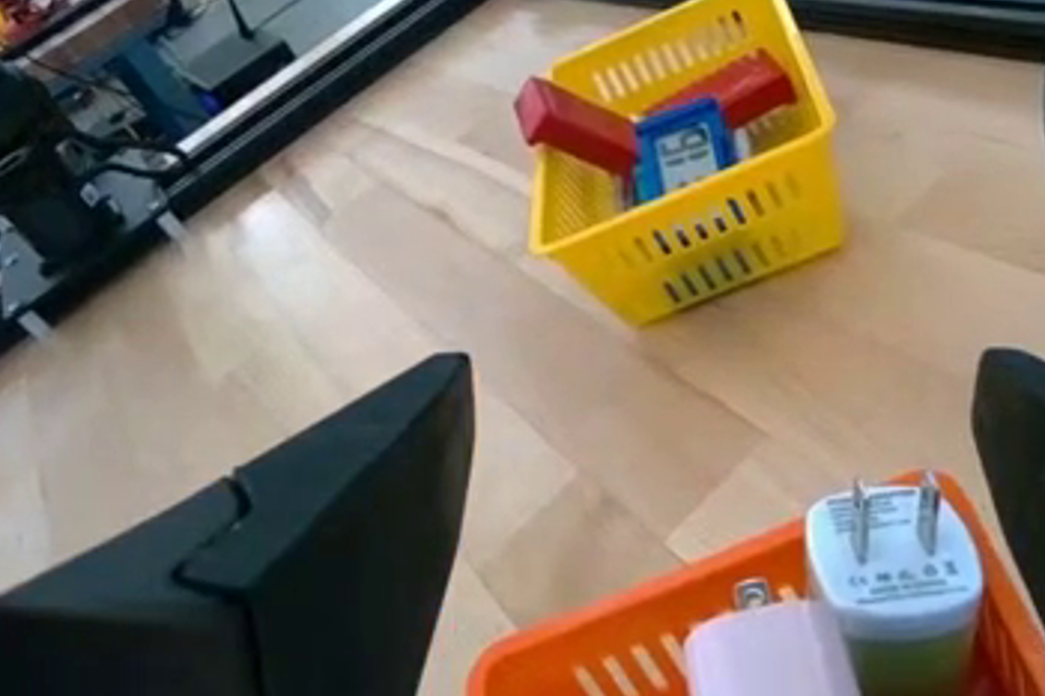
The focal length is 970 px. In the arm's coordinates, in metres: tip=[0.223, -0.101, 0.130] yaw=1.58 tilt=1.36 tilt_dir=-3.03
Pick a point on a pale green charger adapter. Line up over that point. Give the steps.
Pale green charger adapter: pixel (894, 575)
Spot straight below the gripper: below the image
Offset right in the image ~ -0.001 m
Offset up in the image ~ 0.028 m
Image right, in the arm's axes = (cos(yaw), sin(yaw)) = (cos(1.58), sin(1.58)) = (-0.009, 1.000)
Image up, in the arm's axes = (-sin(yaw), cos(yaw)) = (-1.000, -0.009)
Move = offset right * image right + offset up * image up = -0.001 * (-0.009, 1.000) + 0.028 * (-1.000, -0.009) = (-0.028, -0.001) m
Goal = tip + move = (0.223, -0.101) + (-0.028, -0.001) = (0.195, -0.102) m
Distance to move = sqrt((-0.028)**2 + (-0.001)**2) = 0.028 m
Already lined up (within 0.02 m)? 0.028 >= 0.02, so no
